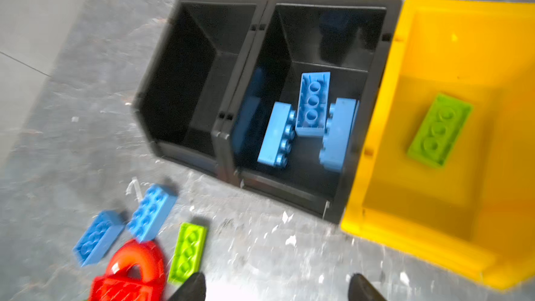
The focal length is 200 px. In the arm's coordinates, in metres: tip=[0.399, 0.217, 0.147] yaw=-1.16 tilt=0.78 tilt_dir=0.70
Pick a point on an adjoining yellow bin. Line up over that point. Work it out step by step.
Adjoining yellow bin: at (484, 215)
Where the gripper would land: (310, 250)
Gap right in the image ~ 0.152 m
Gap up in the image ~ 0.030 m
Image right, in the arm's axes = (cos(yaw), sin(yaw)) = (cos(-1.16), sin(-1.16)) = (0.399, -0.917)
Image up, in the arm's axes = (-sin(yaw), cos(yaw)) = (0.917, 0.399)
Move = gap right * image right + gap up * image up = 0.152 * (0.399, -0.917) + 0.030 * (0.917, 0.399) = (0.088, -0.127) m
Goal = tip + move = (0.399, 0.217) + (0.088, -0.127) = (0.487, 0.090) m
Distance to move = sqrt(0.088**2 + (-0.127)**2) = 0.155 m
Already lined up (within 0.02 m)? 0.155 >= 0.02, so no
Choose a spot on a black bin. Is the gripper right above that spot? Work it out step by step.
Black bin: at (317, 34)
Where the gripper would land: (310, 250)
Gap right in the image ~ 0.026 m
Gap up in the image ~ 0.205 m
Image right, in the arm's axes = (cos(yaw), sin(yaw)) = (cos(-1.16), sin(-1.16)) = (0.399, -0.917)
Image up, in the arm's axes = (-sin(yaw), cos(yaw)) = (0.917, 0.399)
Move = gap right * image right + gap up * image up = 0.026 * (0.399, -0.917) + 0.205 * (0.917, 0.399) = (0.198, 0.058) m
Goal = tip + move = (0.399, 0.217) + (0.198, 0.058) = (0.597, 0.275) m
Distance to move = sqrt(0.198**2 + 0.058**2) = 0.206 m
Lined up (within 0.02 m)? 0.206 >= 0.02, so no
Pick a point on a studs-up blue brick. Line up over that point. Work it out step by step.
Studs-up blue brick: at (95, 242)
Where the gripper would land: (310, 250)
Gap right in the image ~ -0.290 m
Gap up in the image ~ 0.004 m
Image right, in the arm's axes = (cos(yaw), sin(yaw)) = (cos(-1.16), sin(-1.16)) = (0.399, -0.917)
Image up, in the arm's axes = (-sin(yaw), cos(yaw)) = (0.917, 0.399)
Move = gap right * image right + gap up * image up = -0.290 * (0.399, -0.917) + 0.004 * (0.917, 0.399) = (-0.112, 0.268) m
Goal = tip + move = (0.399, 0.217) + (-0.112, 0.268) = (0.287, 0.485) m
Distance to move = sqrt((-0.112)**2 + 0.268**2) = 0.290 m
Already lined up (within 0.02 m)? 0.290 >= 0.02, so no
